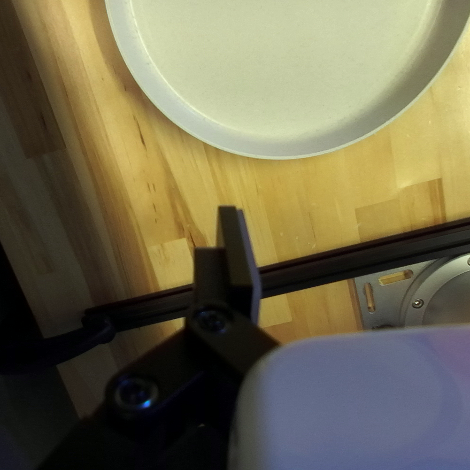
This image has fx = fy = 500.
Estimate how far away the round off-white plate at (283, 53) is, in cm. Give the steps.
True span ≈ 22.4 cm
Edges: (125, 60), (446, 60)
Span in pixels = 446 − 125 = 321 px
Depth = focal length × true span ÷ span in pixels = 500 × 22.4 ÷ 321 = 34.9 cm
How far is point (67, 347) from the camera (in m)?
0.434
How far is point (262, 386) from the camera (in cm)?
7.3
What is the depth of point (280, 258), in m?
0.424
